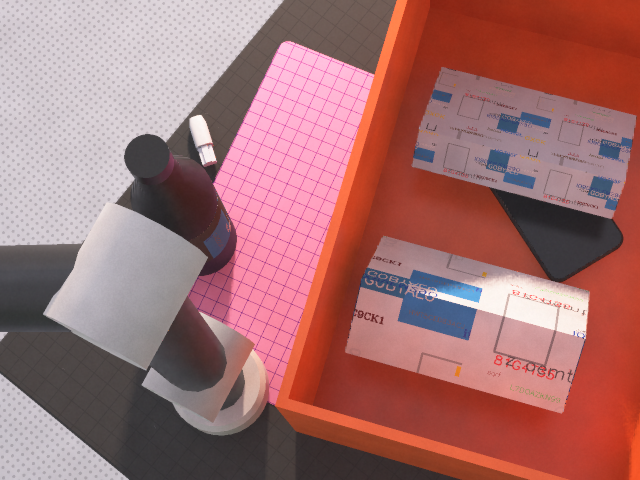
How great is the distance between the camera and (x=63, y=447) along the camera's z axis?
1977 mm

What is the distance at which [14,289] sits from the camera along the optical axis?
2.131 ft

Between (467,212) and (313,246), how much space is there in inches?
5.04

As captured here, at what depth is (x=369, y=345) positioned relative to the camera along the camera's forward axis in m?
0.984

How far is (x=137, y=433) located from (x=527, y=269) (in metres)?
0.337

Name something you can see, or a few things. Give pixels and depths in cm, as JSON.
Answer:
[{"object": "plug", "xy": [202, 140], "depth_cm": 110.0}]

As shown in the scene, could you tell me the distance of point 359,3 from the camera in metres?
1.136

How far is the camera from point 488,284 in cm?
99.8

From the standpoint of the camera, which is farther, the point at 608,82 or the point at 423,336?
the point at 608,82

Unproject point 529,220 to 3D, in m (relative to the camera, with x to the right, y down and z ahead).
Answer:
(0.168, -0.016, 1.069)

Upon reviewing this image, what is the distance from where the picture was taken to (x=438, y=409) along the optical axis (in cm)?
104.6

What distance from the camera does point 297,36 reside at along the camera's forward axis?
1132mm

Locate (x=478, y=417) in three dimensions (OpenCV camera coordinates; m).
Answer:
(0.124, 0.139, 1.043)

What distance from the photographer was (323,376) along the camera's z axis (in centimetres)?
105.8

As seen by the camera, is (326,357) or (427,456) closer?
(427,456)

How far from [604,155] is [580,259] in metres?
0.090

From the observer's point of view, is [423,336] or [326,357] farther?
[326,357]

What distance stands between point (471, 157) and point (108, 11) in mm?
1241
